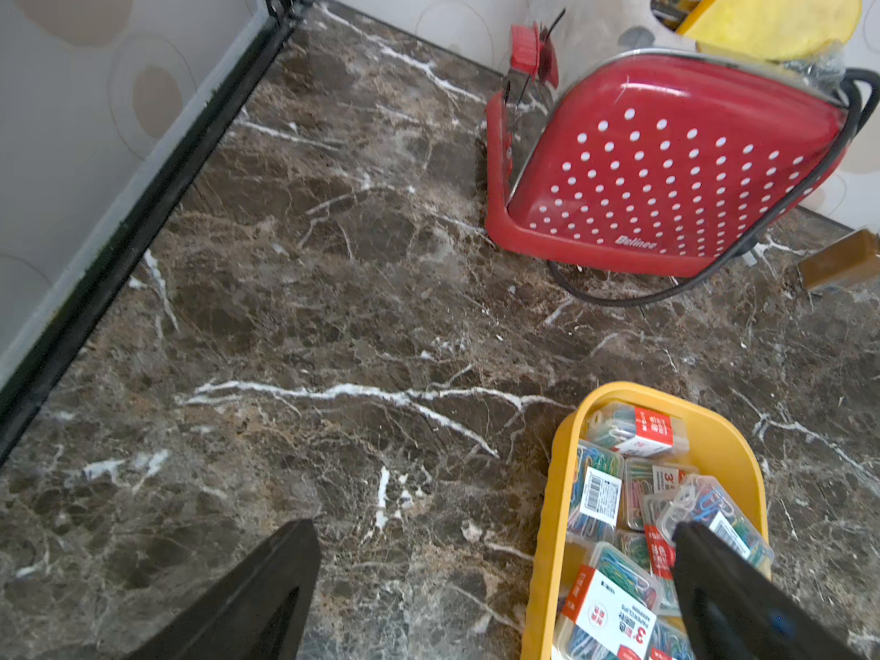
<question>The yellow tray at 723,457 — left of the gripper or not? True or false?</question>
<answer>False.</answer>
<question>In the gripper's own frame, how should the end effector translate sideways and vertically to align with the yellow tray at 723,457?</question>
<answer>Right 0.192 meters, then down 0.139 meters.</answer>
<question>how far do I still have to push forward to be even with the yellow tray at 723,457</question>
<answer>0.167 meters.</answer>
